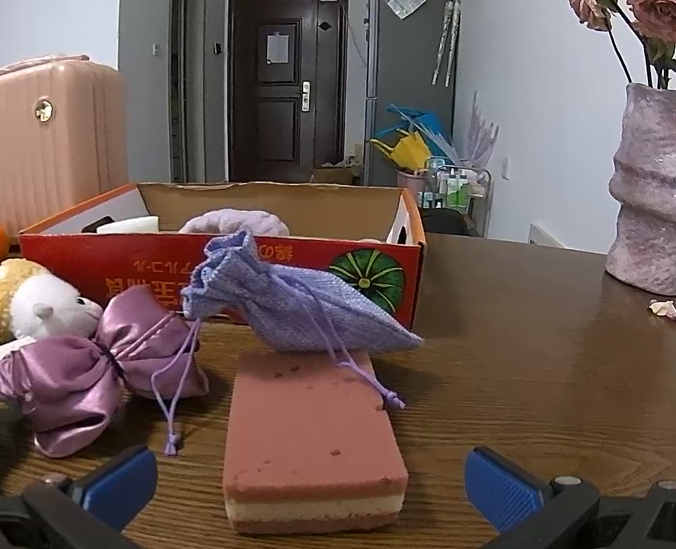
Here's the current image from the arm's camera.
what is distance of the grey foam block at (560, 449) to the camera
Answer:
no grey foam block in view
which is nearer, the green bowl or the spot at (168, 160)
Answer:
no green bowl in view
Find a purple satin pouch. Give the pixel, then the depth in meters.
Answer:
(82, 382), 0.20 metres
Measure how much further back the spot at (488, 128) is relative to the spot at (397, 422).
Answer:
1.82 metres
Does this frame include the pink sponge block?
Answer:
yep
